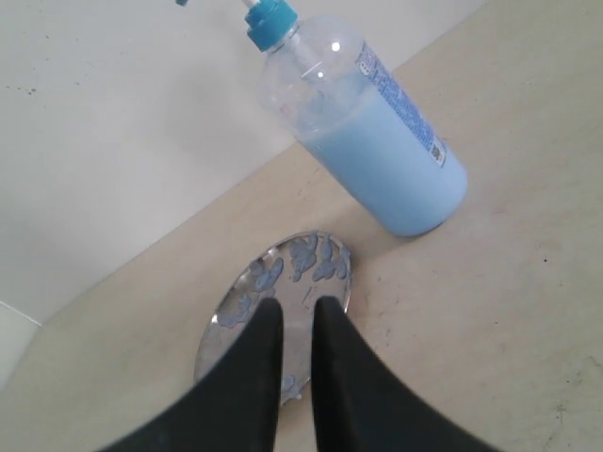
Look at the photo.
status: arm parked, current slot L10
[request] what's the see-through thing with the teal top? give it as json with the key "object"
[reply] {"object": "pump bottle"}
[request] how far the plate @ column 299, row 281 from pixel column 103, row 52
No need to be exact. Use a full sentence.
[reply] distance from the plate @ column 299, row 281 to pixel column 103, row 52 is roughly 44 centimeters
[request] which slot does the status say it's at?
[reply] slot L10
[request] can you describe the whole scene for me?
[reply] a clear bottle of light blue liquid with a teal pump top stands on a pale wooden-looking surface, near a flat round silvery item with darker patches around its rim. there's a plain whitish wall behind, and the view is tilted. two dark gripper fingers poke in from the bottom.
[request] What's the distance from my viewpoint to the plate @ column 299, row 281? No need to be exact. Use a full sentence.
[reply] The distance from the camera to the plate @ column 299, row 281 comes out to 48 centimeters.
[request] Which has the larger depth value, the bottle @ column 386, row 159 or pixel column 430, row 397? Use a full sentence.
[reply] As for the bottle @ column 386, row 159 and pixel column 430, row 397, the farther away is the bottle @ column 386, row 159.
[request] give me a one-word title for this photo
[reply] tabletop
